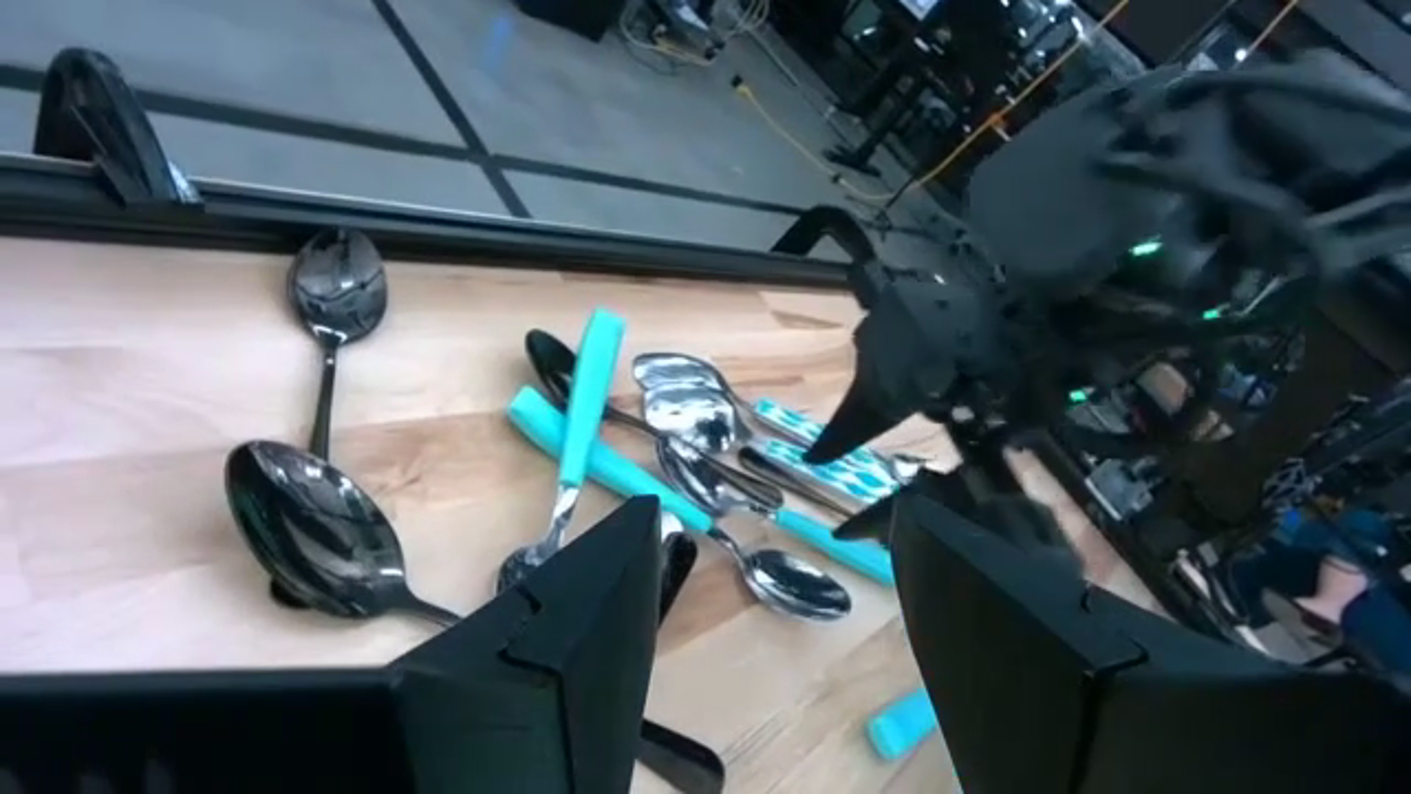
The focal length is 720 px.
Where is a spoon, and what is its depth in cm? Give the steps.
Position in the image: (316, 528)
Edge pixels: (245, 444), (383, 613)
Size in pixels = sqrt((383 - 245)^2 + (613 - 444)^2) = 218 px
Physical size: about 6.8 cm
Distance = focal length * physical size / size in pixels = 720 * 6.8 / 218 = 22.5 cm
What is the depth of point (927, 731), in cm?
36.0
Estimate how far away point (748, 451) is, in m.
0.421
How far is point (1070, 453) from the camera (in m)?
0.755
